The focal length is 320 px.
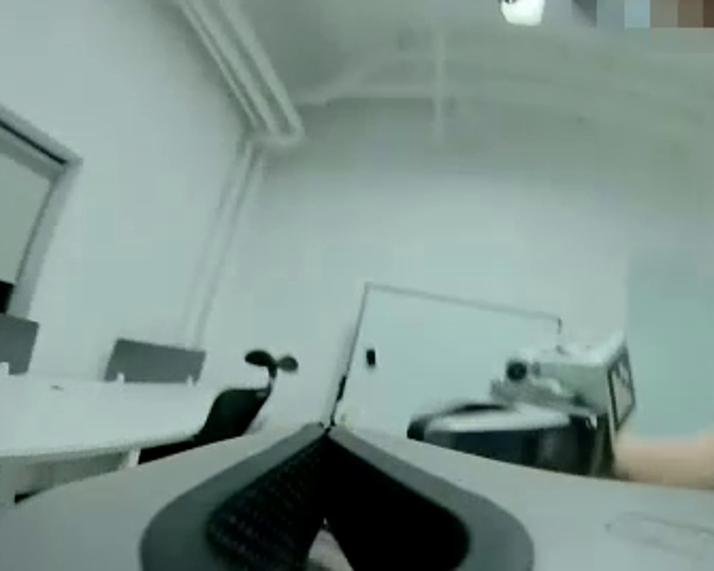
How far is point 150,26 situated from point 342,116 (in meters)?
1.735

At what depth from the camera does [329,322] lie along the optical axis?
2.232m

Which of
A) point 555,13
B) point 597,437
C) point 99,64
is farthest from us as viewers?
point 555,13

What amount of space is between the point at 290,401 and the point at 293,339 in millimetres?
431

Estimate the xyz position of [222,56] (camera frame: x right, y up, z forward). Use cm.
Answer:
(-82.6, 146.5, 165.5)

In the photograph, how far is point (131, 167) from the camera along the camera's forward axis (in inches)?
56.34

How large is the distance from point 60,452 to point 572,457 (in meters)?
1.205

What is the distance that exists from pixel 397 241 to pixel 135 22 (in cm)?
216.2

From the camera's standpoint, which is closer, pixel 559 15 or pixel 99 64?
pixel 99 64

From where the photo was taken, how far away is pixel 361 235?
2360 mm

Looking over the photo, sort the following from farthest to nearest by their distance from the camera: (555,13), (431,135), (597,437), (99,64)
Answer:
(431,135), (555,13), (99,64), (597,437)

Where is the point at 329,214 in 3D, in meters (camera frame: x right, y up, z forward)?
(-0.210, 0.555, 2.438)

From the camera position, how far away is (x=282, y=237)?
2.438 metres

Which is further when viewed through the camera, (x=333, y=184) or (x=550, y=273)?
(x=333, y=184)

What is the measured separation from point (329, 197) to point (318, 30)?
1395 millimetres

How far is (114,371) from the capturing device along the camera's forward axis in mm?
1421

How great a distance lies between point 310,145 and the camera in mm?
2630

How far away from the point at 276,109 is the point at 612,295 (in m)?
2.842

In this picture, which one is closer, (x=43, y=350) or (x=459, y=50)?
(x=43, y=350)

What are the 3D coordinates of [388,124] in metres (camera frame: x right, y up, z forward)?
(0.296, 1.380, 2.586)

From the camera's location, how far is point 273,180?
2591mm

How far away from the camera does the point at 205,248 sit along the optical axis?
2.183 m

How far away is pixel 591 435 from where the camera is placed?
180mm
